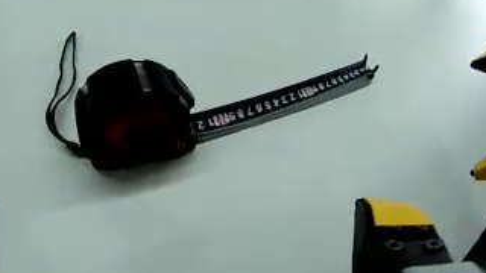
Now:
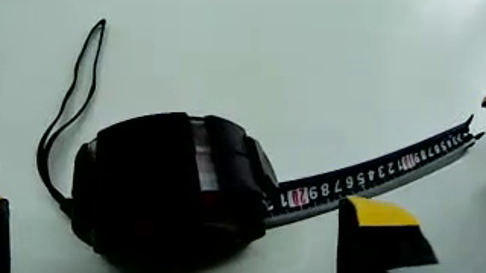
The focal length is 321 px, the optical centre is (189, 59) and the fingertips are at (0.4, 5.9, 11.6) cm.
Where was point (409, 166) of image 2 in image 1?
[308, 94]
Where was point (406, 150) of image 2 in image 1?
[304, 84]
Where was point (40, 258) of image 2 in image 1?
[55, 184]
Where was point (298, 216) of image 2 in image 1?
[223, 131]
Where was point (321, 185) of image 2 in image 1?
[237, 111]
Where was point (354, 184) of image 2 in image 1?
[263, 109]
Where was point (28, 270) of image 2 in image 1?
[47, 194]
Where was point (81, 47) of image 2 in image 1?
[60, 54]
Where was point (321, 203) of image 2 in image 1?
[239, 122]
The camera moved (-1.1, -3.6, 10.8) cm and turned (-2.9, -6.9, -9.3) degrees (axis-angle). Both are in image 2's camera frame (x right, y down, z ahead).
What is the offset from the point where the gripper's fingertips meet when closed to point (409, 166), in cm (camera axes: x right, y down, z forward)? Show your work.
Match in image 1: (308, 94)
Lens distortion: too large to triangulate
Depth by eye ≈ 18.4 cm
Right of the camera ≈ 16.0 cm
Down from the camera ≈ 7.7 cm
Offset = (right, down, depth) - fingertips = (16.0, 7.7, 18.4) - (0.4, 5.9, 11.6) = (15.6, 1.8, 6.8) cm
Between the fingers? no
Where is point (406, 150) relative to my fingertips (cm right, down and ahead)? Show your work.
Match in image 1: (304, 84)
Lens distortion: too large to triangulate
Depth by eye ≈ 19.1 cm
Right of the camera ≈ 16.0 cm
Down from the camera ≈ 6.8 cm
Offset = (right, down, depth) - fingertips = (16.0, 6.8, 19.1) - (0.4, 5.9, 11.6) = (15.6, 0.9, 7.5) cm
Between the fingers? no
